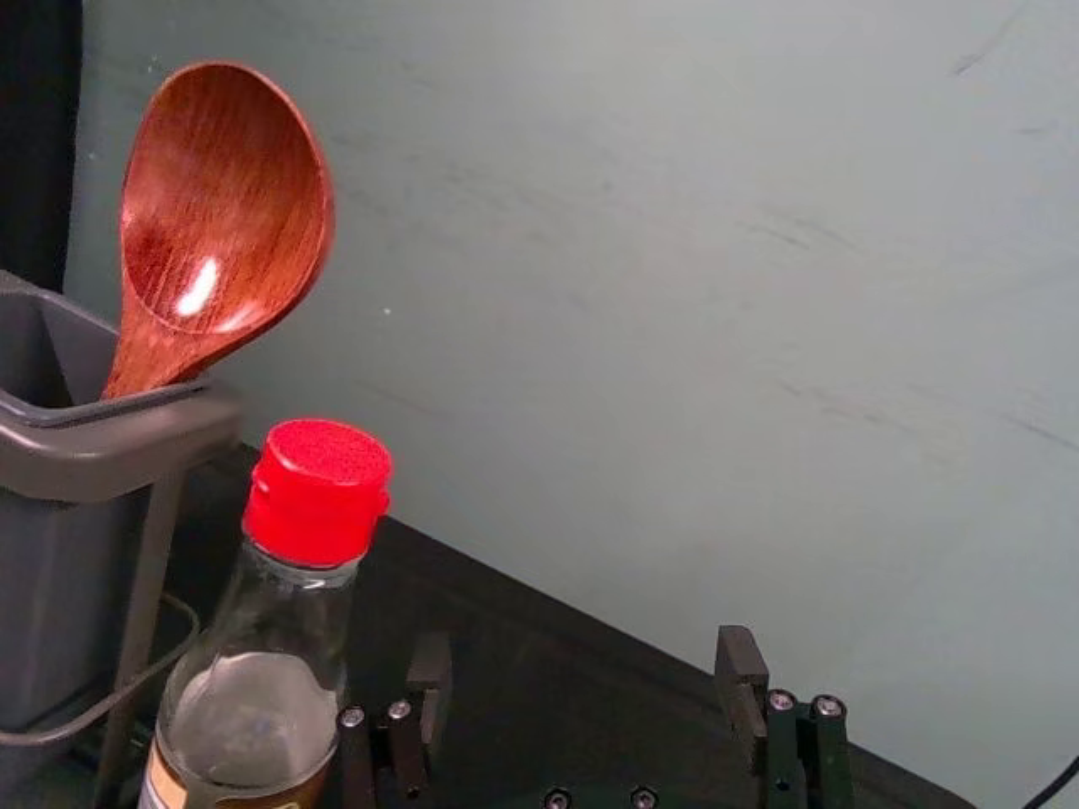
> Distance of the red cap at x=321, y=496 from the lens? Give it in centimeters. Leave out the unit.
13.6
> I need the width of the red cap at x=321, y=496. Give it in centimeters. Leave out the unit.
2.9
